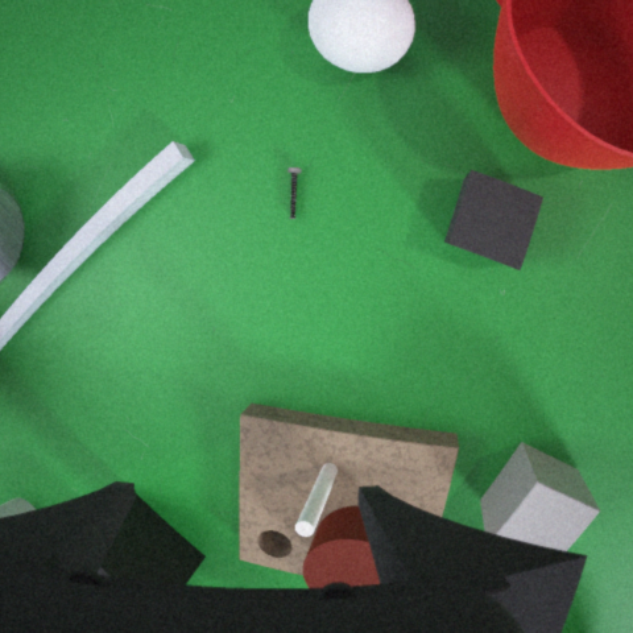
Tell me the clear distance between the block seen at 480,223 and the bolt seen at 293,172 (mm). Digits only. 65
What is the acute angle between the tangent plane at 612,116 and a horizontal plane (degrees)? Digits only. 0
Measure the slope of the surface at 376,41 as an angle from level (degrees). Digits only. 51
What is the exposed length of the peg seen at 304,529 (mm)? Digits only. 46
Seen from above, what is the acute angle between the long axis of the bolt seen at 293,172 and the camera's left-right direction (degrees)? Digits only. 87
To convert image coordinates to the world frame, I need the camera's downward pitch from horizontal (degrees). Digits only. 73
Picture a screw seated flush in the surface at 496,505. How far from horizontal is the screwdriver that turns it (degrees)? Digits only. 0
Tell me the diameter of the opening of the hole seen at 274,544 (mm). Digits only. 20
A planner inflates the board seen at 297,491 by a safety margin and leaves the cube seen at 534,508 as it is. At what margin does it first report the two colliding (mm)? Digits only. 20
